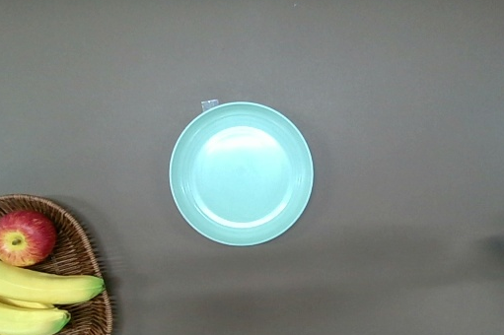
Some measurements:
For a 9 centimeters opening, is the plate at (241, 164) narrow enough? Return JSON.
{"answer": false}

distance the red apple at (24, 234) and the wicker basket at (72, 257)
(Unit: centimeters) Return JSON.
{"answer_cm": 7.6}

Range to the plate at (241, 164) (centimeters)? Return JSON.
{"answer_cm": 54.1}

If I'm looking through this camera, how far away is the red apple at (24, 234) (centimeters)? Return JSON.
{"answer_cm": 50.0}

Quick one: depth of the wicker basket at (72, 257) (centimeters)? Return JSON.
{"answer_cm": 55.4}

